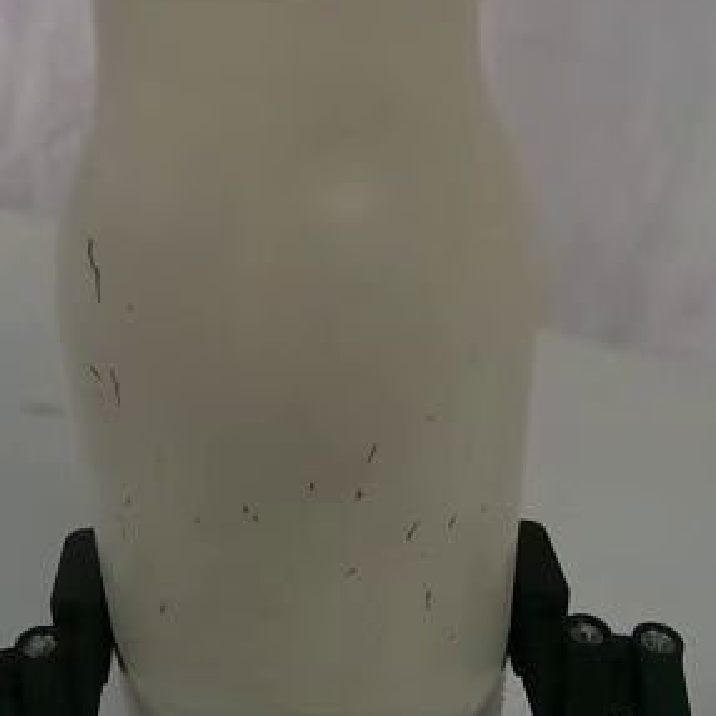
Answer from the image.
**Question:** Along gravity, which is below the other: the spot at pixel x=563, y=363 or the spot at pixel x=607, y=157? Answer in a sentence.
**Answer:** Of the spot at pixel x=563, y=363 and the spot at pixel x=607, y=157, the spot at pixel x=563, y=363 is lower.

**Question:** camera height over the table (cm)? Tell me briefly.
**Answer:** The camera is 24.9 cm above the table.

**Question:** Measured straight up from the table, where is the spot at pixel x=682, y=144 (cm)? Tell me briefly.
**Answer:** The spot at pixel x=682, y=144 is 9.2 cm above the table.

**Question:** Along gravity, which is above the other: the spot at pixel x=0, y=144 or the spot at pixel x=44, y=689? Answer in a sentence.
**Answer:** Of the spot at pixel x=0, y=144 and the spot at pixel x=44, y=689, the spot at pixel x=44, y=689 is higher.

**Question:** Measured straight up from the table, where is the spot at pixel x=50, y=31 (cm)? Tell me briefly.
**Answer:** The spot at pixel x=50, y=31 is 9.7 cm above the table.

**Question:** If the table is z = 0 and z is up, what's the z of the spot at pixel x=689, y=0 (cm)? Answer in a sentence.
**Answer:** Measured up from the table, the spot at pixel x=689, y=0 is at 16.3 cm.

